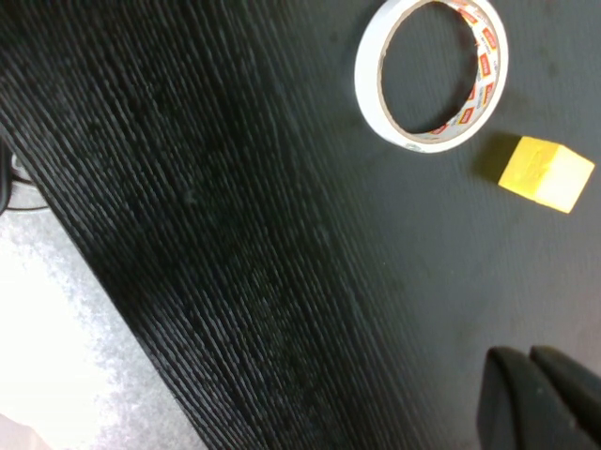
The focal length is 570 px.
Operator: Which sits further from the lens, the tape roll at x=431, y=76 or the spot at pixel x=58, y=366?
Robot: the spot at pixel x=58, y=366
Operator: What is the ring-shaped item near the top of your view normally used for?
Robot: Sticking or sealing things
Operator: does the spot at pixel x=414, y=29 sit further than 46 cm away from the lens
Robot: no
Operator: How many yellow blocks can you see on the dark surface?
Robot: There is one yellow block.
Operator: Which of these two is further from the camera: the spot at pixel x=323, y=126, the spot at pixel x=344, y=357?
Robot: It's the spot at pixel x=344, y=357.
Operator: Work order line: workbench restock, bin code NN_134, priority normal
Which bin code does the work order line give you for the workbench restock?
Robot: NN_134
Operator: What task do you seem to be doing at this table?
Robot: Possibly picking up or moving small objects
